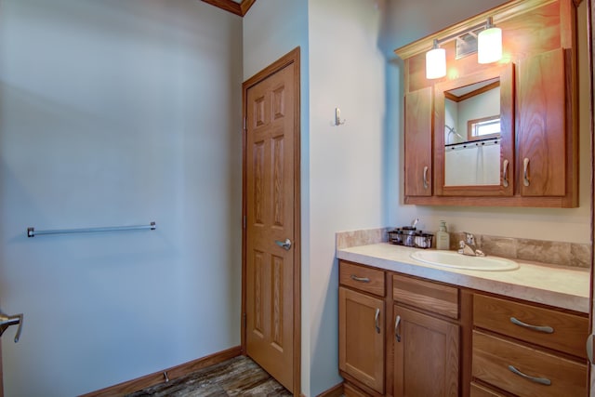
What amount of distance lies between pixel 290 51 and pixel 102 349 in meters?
2.16

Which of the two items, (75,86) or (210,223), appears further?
(210,223)

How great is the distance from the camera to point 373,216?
2025 millimetres

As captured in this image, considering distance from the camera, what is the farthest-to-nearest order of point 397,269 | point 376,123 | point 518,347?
1. point 376,123
2. point 397,269
3. point 518,347

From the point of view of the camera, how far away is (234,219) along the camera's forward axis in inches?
90.0

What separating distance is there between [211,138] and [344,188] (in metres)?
1.07

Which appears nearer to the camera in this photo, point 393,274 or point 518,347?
point 518,347

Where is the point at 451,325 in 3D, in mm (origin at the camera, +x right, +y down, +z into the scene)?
(693, 573, 1299)

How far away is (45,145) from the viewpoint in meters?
1.60

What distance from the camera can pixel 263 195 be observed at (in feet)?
6.83

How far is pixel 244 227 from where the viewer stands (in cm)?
230

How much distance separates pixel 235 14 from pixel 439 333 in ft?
8.41

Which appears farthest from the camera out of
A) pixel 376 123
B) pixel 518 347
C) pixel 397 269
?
pixel 376 123

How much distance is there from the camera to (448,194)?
1772mm

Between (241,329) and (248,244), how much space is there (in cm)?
69

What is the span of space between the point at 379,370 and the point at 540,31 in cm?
194

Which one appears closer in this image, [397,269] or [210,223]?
[397,269]

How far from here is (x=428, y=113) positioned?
186cm

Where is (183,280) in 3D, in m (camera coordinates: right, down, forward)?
(-0.81, 0.58, 2.05)

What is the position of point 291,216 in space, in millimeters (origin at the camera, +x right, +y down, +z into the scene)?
(-38, 110, 1793)

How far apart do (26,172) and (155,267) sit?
0.88 metres

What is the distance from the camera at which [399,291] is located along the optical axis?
4.94ft

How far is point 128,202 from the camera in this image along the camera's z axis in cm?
184
